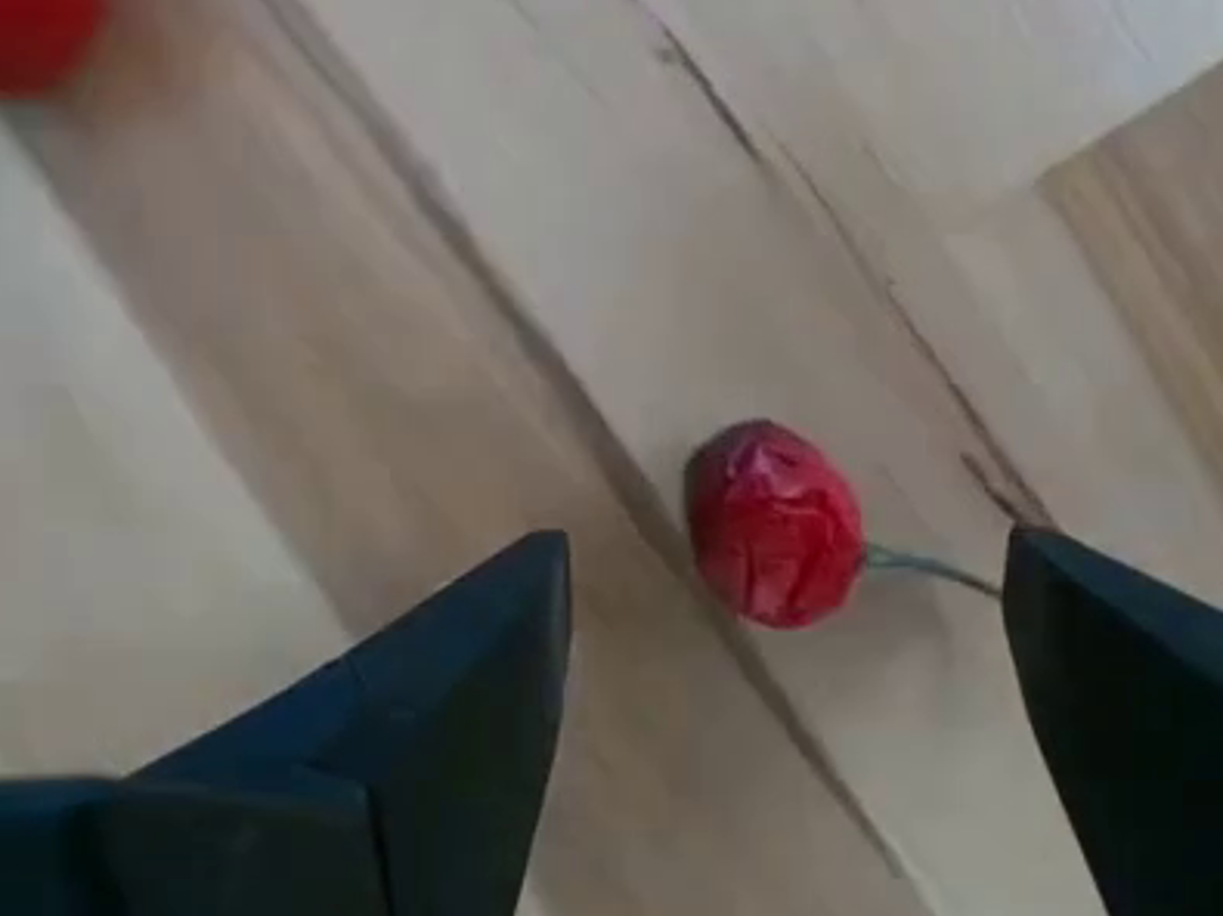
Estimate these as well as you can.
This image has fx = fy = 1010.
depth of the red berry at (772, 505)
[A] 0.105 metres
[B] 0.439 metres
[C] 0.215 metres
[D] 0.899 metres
[A] 0.105 metres
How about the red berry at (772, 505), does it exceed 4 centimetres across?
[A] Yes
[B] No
[B] No
